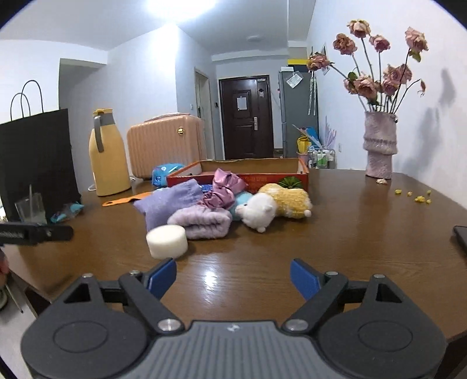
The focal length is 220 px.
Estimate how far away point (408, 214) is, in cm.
36.7
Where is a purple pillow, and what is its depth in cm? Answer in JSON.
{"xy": [168, 203], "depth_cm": 39.9}
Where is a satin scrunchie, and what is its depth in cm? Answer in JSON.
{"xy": [225, 187], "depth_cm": 41.1}
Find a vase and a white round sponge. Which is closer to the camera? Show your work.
Vase: at (379, 146), depth ≈ 59.9 cm
White round sponge: at (167, 241), depth ≈ 29.1 cm
Depths: 29.1 < 59.9
Closer: white round sponge
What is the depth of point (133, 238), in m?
0.371
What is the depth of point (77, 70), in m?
2.699
